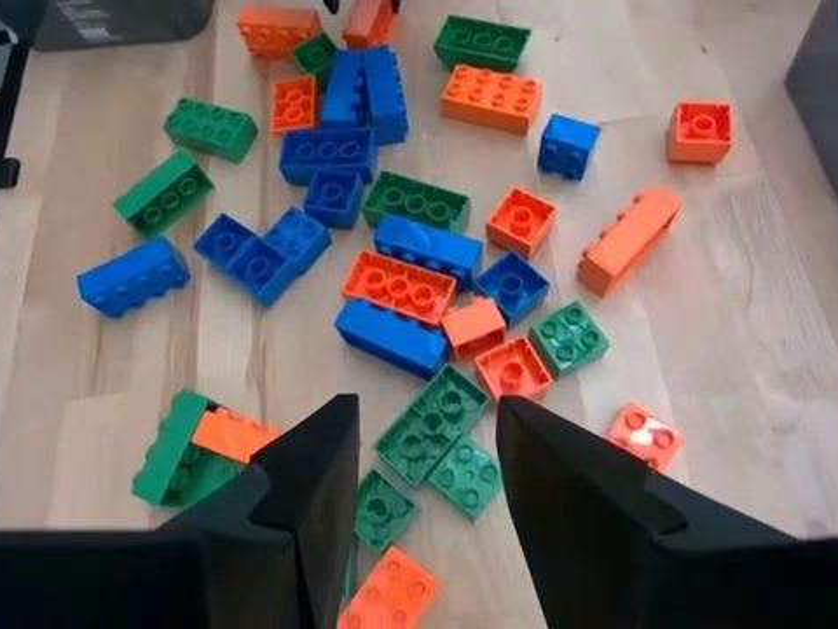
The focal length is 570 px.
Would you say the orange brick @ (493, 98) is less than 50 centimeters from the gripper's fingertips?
yes
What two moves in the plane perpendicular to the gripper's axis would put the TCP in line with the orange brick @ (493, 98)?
6.4 centimeters to the right, 6.0 centimeters up
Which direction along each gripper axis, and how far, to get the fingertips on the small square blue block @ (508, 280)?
6.3 centimeters to the right, 4.1 centimeters down, 22.3 centimeters forward
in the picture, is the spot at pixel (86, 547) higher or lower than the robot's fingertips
lower
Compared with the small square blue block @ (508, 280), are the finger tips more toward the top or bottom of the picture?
bottom
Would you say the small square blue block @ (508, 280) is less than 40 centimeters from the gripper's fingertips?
yes
